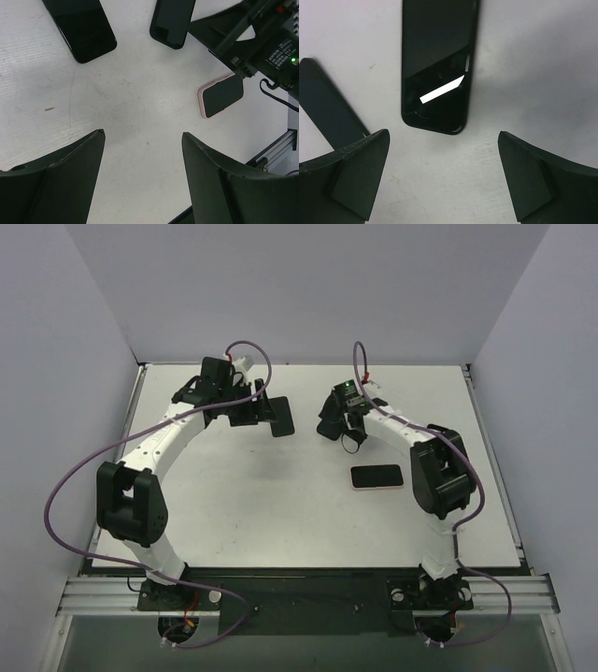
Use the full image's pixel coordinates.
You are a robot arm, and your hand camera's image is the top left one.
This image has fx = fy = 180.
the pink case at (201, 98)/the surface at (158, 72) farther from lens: the pink case at (201, 98)
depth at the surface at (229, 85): 17.3 in
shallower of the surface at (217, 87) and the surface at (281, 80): the surface at (281, 80)
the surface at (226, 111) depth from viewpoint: 18.5 in
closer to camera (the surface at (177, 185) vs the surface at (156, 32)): the surface at (156, 32)
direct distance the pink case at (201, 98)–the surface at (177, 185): 8.2 in
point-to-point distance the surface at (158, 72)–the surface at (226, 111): 9.0 in
